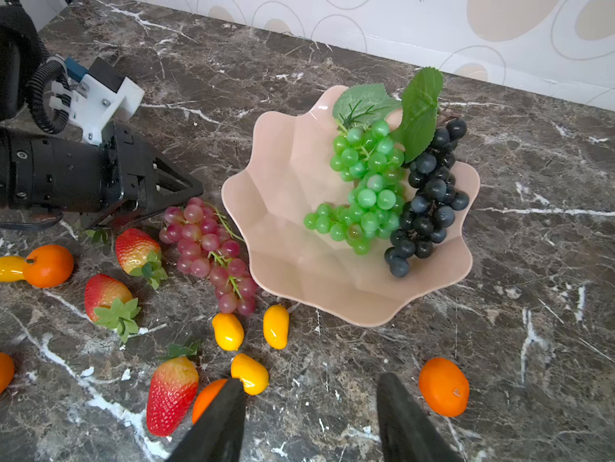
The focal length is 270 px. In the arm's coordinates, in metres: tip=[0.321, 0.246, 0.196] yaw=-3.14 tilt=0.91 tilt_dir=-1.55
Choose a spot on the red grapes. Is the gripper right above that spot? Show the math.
Red grapes: pixel (207, 244)
Going straight down, the gripper lands at: (313, 379)
Gap right in the picture ~ -0.110 m
Gap up in the picture ~ 0.119 m
Picture right, in the arm's axes = (cos(yaw), sin(yaw)) = (cos(-3.14), sin(-3.14)) = (-1.000, -0.002)
Picture up, in the arm's axes = (-sin(yaw), cos(yaw)) = (0.002, -1.000)
Move = gap right * picture right + gap up * picture up = -0.110 * (-1.000, -0.002) + 0.119 * (0.002, -1.000) = (0.110, -0.119) m
Target = tip + move = (0.321, 0.246) + (0.110, -0.119) = (0.431, 0.127) m
Distance to move = sqrt(0.110**2 + (-0.119)**2) = 0.162 m
Lined up (within 0.02 m)? 0.162 >= 0.02, so no
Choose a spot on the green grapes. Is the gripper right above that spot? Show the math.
Green grapes: pixel (364, 194)
Going straight down, the gripper lands at: (313, 379)
Gap right in the picture ~ 0.051 m
Gap up in the picture ~ 0.152 m
Picture right, in the arm's axes = (cos(yaw), sin(yaw)) = (cos(-3.14), sin(-3.14)) = (-1.000, -0.002)
Picture up, in the arm's axes = (-sin(yaw), cos(yaw)) = (0.002, -1.000)
Move = gap right * picture right + gap up * picture up = 0.051 * (-1.000, -0.002) + 0.152 * (0.002, -1.000) = (-0.051, -0.152) m
Target = tip + move = (0.321, 0.246) + (-0.051, -0.152) = (0.270, 0.094) m
Distance to move = sqrt((-0.051)**2 + (-0.152)**2) = 0.160 m
Lined up (within 0.02 m)? 0.160 >= 0.02, so no
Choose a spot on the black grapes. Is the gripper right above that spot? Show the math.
Black grapes: pixel (426, 194)
Going straight down, the gripper lands at: (313, 379)
Gap right in the picture ~ 0.106 m
Gap up in the picture ~ 0.146 m
Picture right, in the arm's axes = (cos(yaw), sin(yaw)) = (cos(-3.14), sin(-3.14)) = (-1.000, -0.002)
Picture up, in the arm's axes = (-sin(yaw), cos(yaw)) = (0.002, -1.000)
Move = gap right * picture right + gap up * picture up = 0.106 * (-1.000, -0.002) + 0.146 * (0.002, -1.000) = (-0.106, -0.146) m
Target = tip + move = (0.321, 0.246) + (-0.106, -0.146) = (0.215, 0.100) m
Distance to move = sqrt((-0.106)**2 + (-0.146)**2) = 0.180 m
Lined up (within 0.02 m)? 0.180 >= 0.02, so no
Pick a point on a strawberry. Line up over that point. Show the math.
Strawberry: pixel (172, 393)
Going straight down, the gripper lands at: (313, 379)
Gap right in the picture ~ -0.122 m
Gap up in the picture ~ -0.009 m
Picture right, in the arm's axes = (cos(yaw), sin(yaw)) = (cos(-3.14), sin(-3.14)) = (-1.000, -0.002)
Picture up, in the arm's axes = (-sin(yaw), cos(yaw)) = (0.002, -1.000)
Move = gap right * picture right + gap up * picture up = -0.122 * (-1.000, -0.002) + (-0.009) * (0.002, -1.000) = (0.122, 0.009) m
Target = tip + move = (0.321, 0.246) + (0.122, 0.009) = (0.443, 0.255) m
Distance to move = sqrt(0.122**2 + 0.009**2) = 0.122 m
Lined up to begin with (within 0.02 m)? 0.122 >= 0.02, so no
